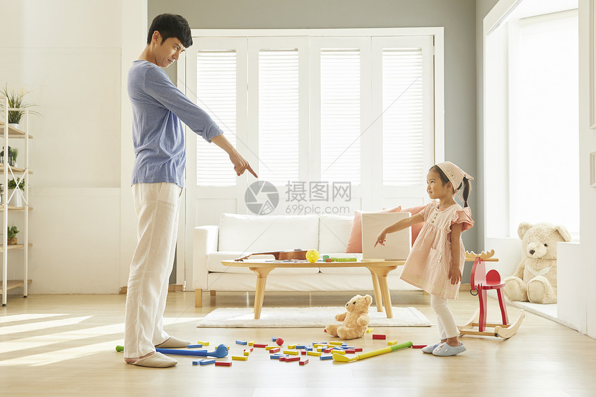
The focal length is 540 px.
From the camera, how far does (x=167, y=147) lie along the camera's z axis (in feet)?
7.14

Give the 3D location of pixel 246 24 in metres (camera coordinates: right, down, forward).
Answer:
(-0.47, -1.58, 4.93)

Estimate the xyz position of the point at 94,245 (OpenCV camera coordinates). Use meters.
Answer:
(-1.76, 0.41, 4.71)

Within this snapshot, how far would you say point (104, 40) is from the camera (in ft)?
15.9

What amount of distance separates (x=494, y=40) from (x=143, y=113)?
3469 mm

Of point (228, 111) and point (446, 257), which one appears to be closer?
point (446, 257)

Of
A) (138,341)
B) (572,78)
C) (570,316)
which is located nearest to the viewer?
(138,341)

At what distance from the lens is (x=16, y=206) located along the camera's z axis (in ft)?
14.4

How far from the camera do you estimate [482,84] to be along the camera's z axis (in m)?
4.71

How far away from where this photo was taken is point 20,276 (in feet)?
15.2

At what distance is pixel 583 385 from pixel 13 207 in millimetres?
4043

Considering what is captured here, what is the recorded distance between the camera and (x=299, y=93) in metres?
4.90

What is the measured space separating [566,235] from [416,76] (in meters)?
1.91

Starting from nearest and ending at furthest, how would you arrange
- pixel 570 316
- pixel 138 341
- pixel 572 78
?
pixel 138 341 < pixel 570 316 < pixel 572 78

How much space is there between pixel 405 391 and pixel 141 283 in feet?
3.46

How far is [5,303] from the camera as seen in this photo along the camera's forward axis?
13.1ft

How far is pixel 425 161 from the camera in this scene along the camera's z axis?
15.9ft

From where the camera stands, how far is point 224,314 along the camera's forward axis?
350cm

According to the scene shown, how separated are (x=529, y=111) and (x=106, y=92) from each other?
12.1 ft

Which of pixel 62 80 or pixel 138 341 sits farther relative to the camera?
pixel 62 80

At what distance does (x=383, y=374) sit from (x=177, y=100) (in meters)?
1.31

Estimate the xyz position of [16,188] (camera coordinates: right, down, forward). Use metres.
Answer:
(-2.25, -0.08, 4.35)
